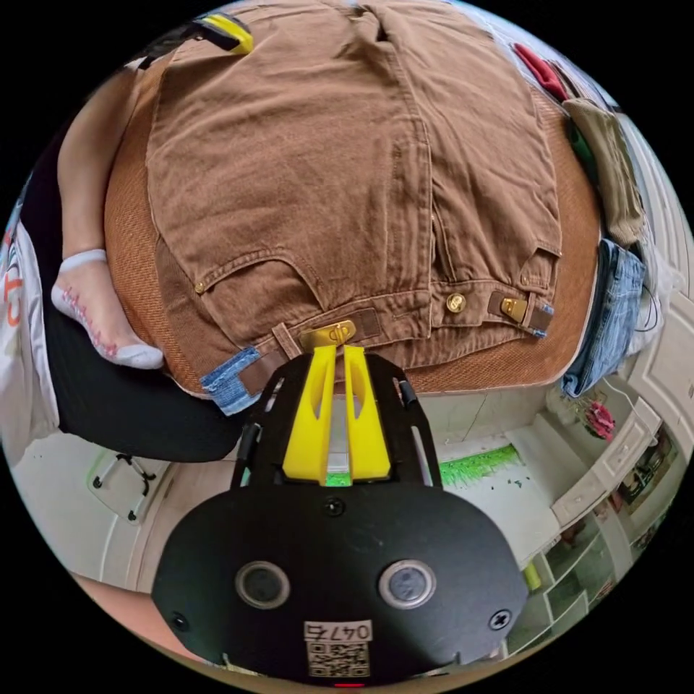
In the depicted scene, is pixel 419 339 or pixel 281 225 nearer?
pixel 281 225

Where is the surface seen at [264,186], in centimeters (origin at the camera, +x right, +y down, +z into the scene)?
(-10.5, -20.3, 18.7)

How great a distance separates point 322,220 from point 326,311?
12.0cm

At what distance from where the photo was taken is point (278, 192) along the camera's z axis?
19.4 centimetres

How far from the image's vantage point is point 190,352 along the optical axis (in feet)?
0.82

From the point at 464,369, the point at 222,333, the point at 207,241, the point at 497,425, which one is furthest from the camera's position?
the point at 497,425

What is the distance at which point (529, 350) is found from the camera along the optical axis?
1.208 ft

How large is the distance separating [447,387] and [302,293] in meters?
0.34

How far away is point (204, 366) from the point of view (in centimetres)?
25.9

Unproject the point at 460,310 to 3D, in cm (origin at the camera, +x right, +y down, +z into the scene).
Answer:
(16.2, -6.2, 27.1)

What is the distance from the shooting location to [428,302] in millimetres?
261

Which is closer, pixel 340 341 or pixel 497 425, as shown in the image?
pixel 340 341

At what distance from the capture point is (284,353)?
0.946 feet

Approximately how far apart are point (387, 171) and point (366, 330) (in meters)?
0.21

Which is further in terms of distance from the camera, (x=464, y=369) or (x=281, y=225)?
(x=464, y=369)

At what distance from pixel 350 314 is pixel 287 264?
0.11 metres

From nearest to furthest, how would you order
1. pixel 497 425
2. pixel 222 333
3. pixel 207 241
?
pixel 207 241, pixel 222 333, pixel 497 425

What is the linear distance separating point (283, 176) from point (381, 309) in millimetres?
218

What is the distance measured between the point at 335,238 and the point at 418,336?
176mm

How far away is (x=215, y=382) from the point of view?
0.856 feet

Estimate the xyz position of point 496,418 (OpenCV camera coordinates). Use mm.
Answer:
(1185, 532, 1351)

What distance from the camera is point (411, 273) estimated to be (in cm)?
25.1

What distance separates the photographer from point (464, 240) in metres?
0.23
